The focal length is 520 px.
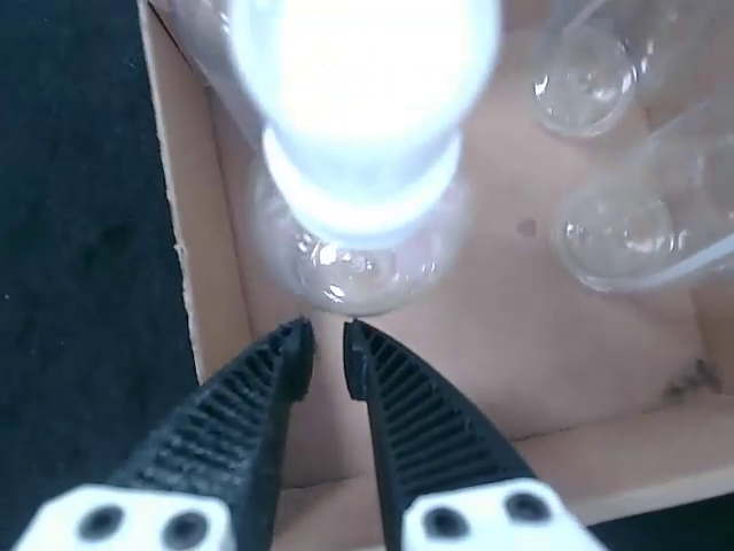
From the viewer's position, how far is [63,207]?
0.182m

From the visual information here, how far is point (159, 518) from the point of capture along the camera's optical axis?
2.92 inches

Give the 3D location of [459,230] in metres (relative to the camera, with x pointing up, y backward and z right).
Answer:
(0.014, -0.177, 0.034)

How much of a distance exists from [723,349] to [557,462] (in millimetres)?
67

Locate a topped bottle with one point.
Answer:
(357,247)

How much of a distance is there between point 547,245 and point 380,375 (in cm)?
9.2

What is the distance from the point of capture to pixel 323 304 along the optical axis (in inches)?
6.86

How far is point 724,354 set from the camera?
164 mm

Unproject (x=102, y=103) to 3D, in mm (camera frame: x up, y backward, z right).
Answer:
(59, -184, -91)

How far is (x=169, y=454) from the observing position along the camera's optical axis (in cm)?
8.8

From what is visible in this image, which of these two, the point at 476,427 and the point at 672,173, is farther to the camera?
the point at 672,173

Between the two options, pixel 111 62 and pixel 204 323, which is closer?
pixel 204 323

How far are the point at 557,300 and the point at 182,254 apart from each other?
4.71 inches

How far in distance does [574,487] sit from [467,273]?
72 millimetres

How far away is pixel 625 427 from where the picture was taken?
0.163 meters

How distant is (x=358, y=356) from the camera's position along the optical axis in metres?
0.121

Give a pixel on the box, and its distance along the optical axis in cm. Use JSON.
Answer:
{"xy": [189, 269], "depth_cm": 12.7}

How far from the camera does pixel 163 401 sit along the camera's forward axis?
175 millimetres

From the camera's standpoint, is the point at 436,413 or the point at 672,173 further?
the point at 672,173
